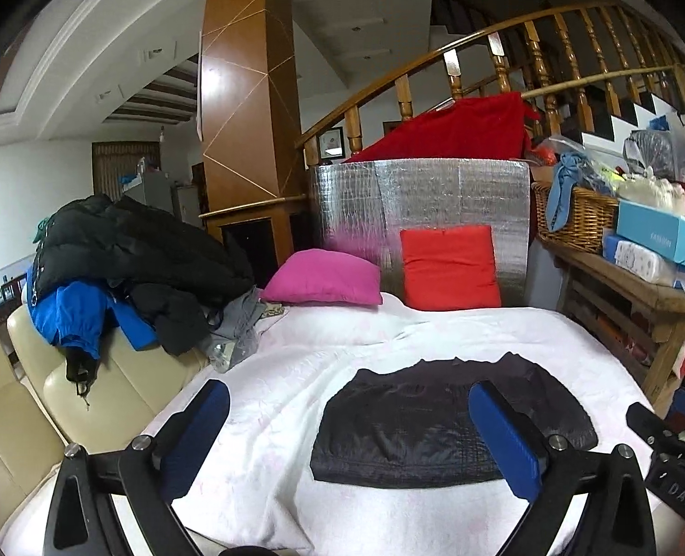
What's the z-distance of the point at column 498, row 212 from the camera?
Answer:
About 42.5 inches
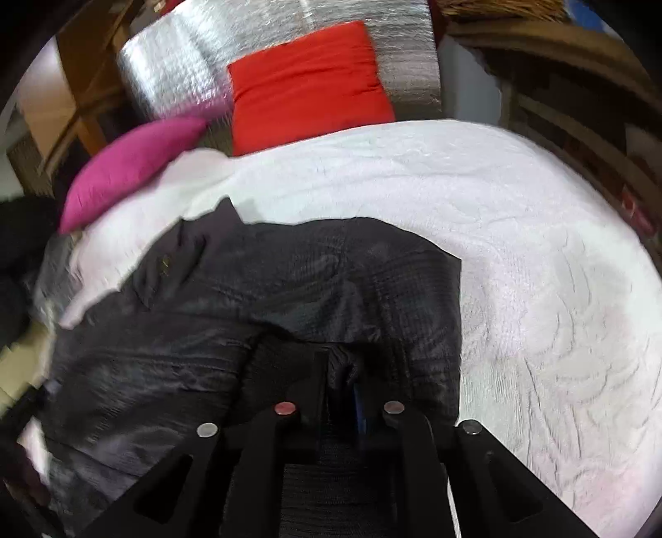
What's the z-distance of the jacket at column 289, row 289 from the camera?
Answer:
About 6.4 inches
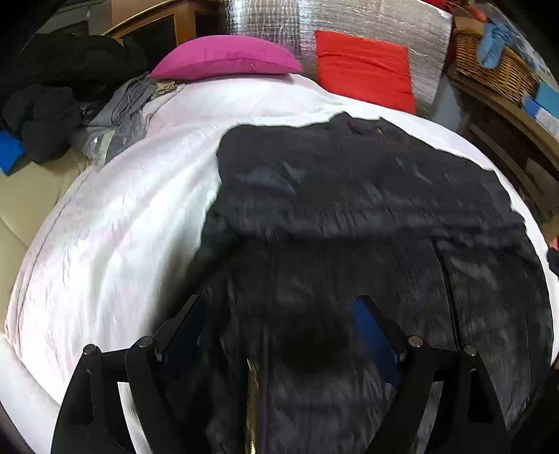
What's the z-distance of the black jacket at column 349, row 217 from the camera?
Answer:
About 6.7 inches
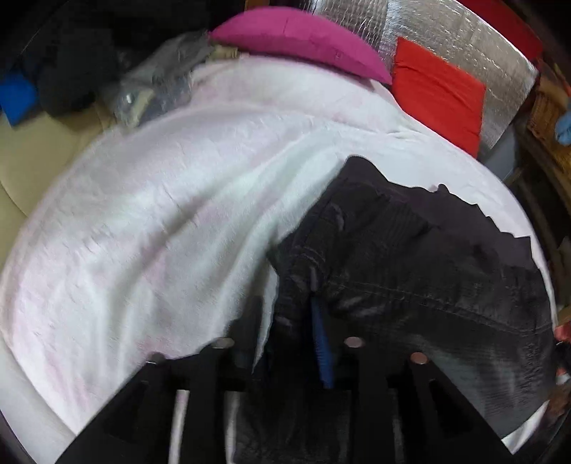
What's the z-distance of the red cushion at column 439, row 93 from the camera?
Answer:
About 17.9 inches
